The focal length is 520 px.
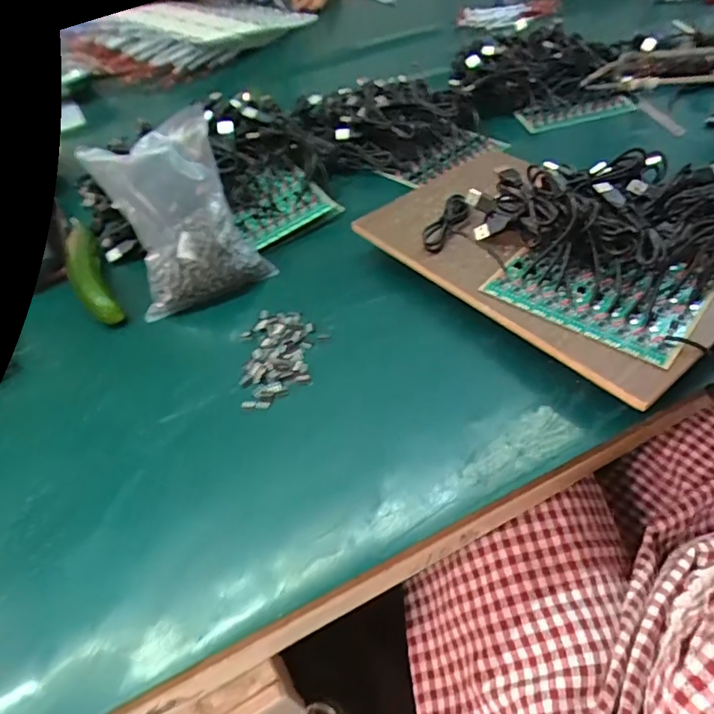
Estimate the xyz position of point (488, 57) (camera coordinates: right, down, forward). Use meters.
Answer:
(0.178, -0.407, 0.705)

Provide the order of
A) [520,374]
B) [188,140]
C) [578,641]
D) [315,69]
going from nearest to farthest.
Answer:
1. [578,641]
2. [520,374]
3. [188,140]
4. [315,69]

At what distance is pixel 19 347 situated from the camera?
1.568 feet

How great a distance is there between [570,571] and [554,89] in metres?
0.600

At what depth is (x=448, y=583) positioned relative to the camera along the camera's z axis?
39.6cm

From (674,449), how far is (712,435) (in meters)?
0.033

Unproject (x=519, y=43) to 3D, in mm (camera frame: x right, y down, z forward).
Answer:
(226, -436, 720)

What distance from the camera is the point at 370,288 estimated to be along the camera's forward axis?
488mm

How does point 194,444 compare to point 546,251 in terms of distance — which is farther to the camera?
point 546,251

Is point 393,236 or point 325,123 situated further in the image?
point 325,123

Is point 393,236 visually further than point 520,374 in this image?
Yes

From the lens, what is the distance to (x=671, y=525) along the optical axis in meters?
0.402

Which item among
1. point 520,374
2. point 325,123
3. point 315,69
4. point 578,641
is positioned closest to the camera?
point 578,641

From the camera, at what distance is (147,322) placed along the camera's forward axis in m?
0.483

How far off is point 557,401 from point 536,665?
17.5 cm

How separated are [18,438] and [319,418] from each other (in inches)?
9.08

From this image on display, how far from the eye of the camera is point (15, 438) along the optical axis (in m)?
0.396

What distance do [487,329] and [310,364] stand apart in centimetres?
14.2

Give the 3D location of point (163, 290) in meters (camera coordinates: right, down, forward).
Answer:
(-0.176, -0.061, 0.471)

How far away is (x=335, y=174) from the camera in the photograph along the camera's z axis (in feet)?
2.016

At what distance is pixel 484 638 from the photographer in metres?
0.360

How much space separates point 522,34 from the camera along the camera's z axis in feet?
2.422

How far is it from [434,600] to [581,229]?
0.312 meters
